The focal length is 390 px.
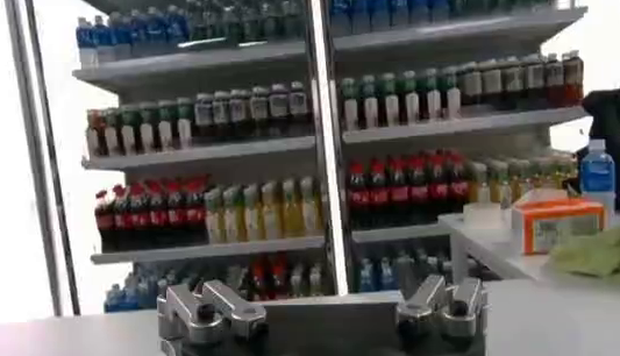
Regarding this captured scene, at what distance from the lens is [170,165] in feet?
5.689

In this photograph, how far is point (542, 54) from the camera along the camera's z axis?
1674 millimetres

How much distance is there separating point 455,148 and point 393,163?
0.414 m

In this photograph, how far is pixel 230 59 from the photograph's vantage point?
4.673ft

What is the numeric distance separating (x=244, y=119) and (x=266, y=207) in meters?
0.338

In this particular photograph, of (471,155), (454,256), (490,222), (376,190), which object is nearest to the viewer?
(490,222)

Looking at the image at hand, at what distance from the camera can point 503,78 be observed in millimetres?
1366

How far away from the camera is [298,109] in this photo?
143.1cm

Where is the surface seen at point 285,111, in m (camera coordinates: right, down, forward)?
(-0.090, -0.245, 1.431)

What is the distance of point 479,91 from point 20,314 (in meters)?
2.658

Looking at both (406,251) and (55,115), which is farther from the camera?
(55,115)

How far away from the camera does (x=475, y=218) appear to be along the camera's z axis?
3.524ft

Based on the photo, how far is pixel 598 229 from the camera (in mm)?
734

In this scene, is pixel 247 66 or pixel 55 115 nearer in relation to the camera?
pixel 247 66

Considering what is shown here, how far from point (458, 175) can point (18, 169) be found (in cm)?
229.4

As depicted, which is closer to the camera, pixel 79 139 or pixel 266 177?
pixel 266 177

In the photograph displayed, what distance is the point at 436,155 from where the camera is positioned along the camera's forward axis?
57.28 inches

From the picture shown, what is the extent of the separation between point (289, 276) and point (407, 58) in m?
0.979

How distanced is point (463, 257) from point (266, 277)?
0.697m

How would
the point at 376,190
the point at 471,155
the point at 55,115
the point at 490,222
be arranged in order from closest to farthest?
the point at 490,222
the point at 376,190
the point at 471,155
the point at 55,115

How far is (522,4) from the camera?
4.592ft

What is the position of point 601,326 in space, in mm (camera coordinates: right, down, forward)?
(361, 183, 465)

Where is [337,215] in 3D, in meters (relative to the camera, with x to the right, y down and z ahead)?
(0.092, 0.125, 1.268)
